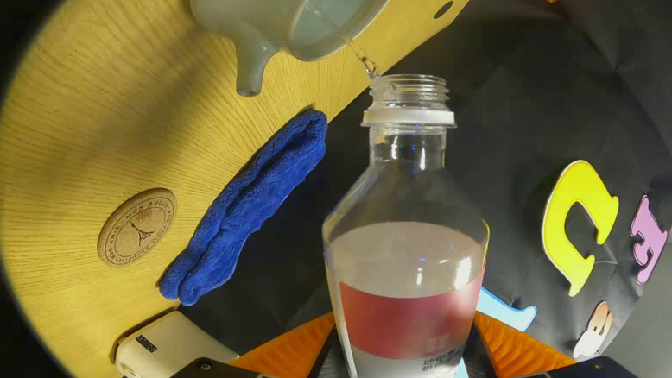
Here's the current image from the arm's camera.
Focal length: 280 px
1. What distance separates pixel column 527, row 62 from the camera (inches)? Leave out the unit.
18.5
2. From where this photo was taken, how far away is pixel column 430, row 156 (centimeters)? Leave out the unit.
8.2
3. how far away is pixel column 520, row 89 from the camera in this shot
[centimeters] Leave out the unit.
47.8
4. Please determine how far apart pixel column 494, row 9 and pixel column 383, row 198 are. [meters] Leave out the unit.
0.700
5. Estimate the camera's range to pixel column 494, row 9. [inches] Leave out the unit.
17.4
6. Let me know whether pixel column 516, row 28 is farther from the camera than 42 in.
No
